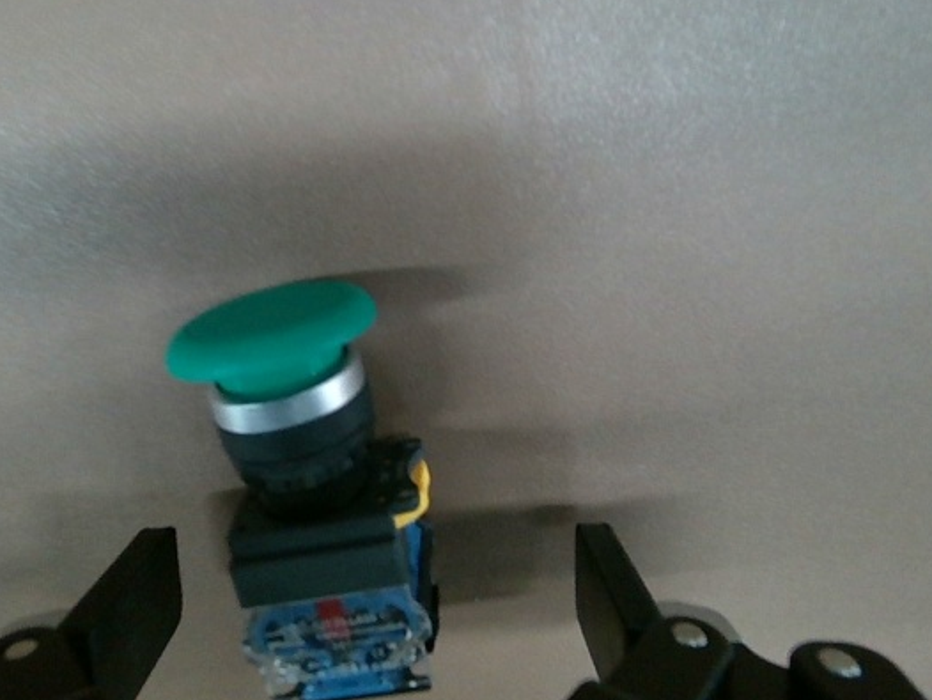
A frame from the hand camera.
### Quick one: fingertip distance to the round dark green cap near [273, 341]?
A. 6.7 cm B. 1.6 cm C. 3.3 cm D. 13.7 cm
A.

